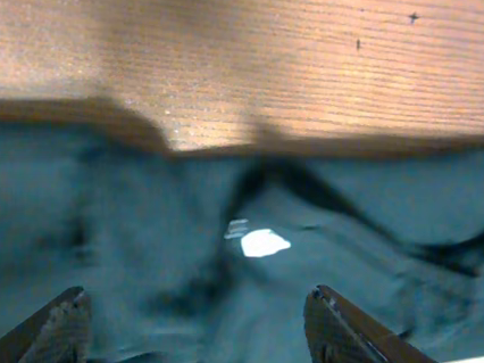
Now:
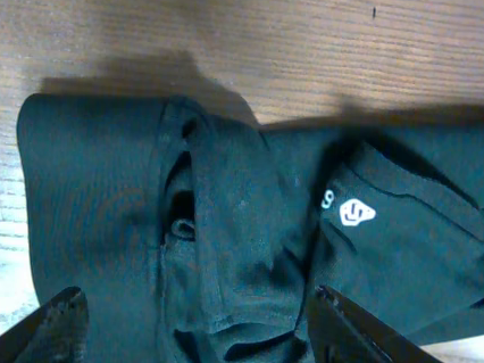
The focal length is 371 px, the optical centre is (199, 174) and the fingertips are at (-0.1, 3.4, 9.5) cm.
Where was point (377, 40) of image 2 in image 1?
[363, 69]
